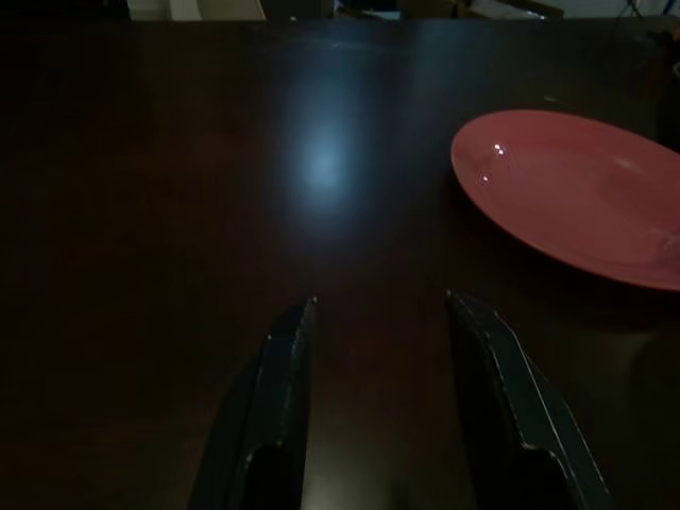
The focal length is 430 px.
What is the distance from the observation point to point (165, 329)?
0.205m

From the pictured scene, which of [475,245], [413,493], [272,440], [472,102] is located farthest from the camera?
[472,102]

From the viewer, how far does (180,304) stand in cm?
21.7

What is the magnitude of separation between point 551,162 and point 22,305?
36.4cm

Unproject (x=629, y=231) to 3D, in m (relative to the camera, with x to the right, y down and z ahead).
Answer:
(0.191, -0.015, 0.297)

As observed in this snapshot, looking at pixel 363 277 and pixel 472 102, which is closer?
pixel 363 277

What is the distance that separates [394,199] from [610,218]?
0.151m

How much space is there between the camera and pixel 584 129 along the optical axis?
37.0 cm

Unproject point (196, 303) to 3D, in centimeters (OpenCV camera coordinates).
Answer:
(-7.4, 2.4, 21.8)

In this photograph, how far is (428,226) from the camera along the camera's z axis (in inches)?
11.05

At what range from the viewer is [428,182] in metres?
0.321

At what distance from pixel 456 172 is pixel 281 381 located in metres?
0.241

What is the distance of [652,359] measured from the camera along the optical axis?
8.48 inches

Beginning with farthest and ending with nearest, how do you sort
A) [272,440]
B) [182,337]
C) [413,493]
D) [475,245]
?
[475,245], [182,337], [413,493], [272,440]

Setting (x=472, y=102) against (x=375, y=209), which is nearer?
(x=375, y=209)

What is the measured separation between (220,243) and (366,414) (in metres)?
0.132

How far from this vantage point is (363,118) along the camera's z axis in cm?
39.8

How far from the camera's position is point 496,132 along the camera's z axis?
1.186ft

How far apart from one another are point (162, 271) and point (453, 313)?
0.179m

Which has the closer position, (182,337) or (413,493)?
(413,493)

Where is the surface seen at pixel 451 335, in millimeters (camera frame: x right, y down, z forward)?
(25, 19, 103)

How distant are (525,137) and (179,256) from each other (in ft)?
0.958

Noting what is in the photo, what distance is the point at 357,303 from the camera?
0.226m
